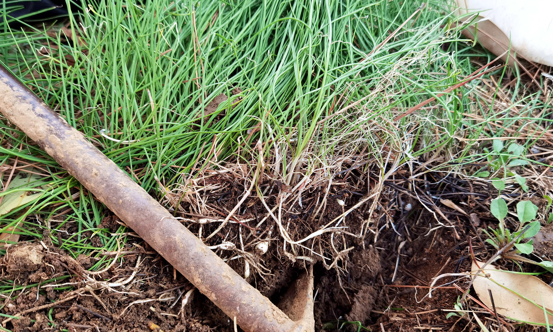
distance camera to point (319, 230):
17.2 inches
the thin white root @ (116, 140) distance from lens:
16.9 inches
camera range to point (57, 278):
14.9 inches
depth of point (456, 160):
18.4 inches
point (362, 36) camera distance:
20.5 inches
